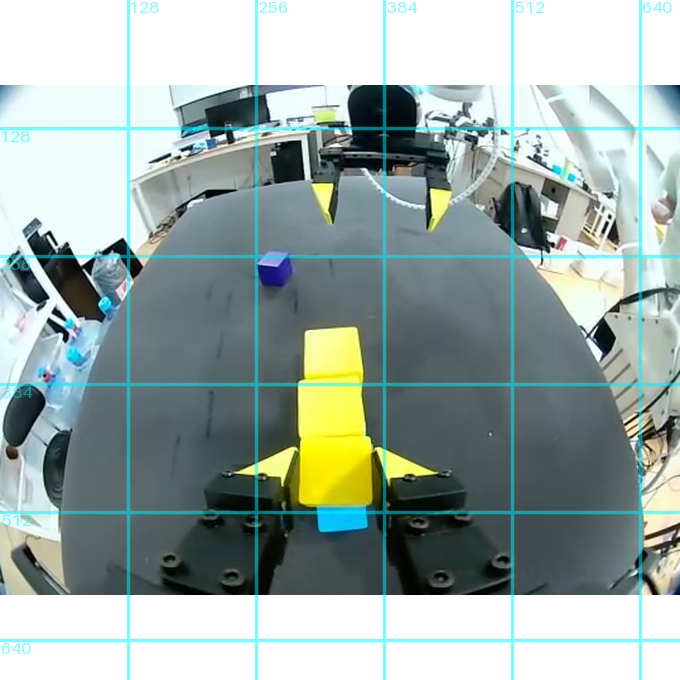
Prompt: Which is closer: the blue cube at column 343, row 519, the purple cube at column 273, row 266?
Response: the blue cube

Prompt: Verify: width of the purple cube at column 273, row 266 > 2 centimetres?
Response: yes

